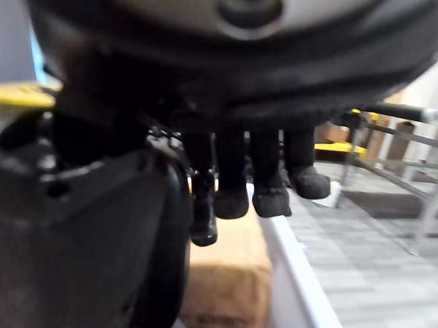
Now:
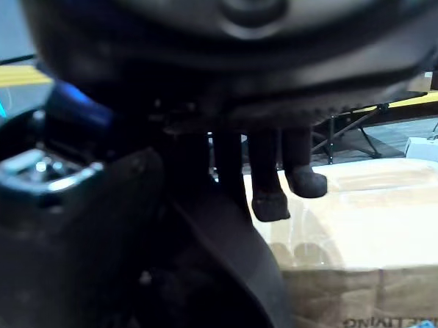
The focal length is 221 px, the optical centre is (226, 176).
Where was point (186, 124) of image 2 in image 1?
on the gripper
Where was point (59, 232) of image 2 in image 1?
on the gripper
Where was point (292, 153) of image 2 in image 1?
on the gripper
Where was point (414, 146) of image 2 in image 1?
hidden
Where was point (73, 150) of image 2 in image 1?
moved
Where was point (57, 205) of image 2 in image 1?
on the gripper
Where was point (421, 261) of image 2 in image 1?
hidden
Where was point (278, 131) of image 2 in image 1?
on the gripper
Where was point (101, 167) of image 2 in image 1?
moved
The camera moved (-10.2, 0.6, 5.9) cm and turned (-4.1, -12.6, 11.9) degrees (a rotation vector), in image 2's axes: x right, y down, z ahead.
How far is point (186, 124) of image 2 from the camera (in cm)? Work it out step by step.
Same point in image 1: it moves with the camera, so can't triangulate
Estimated depth ≈ 6.2 cm
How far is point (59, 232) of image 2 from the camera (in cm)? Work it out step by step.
Same point in image 1: it moves with the camera, so can't triangulate
Estimated depth ≈ 4.8 cm
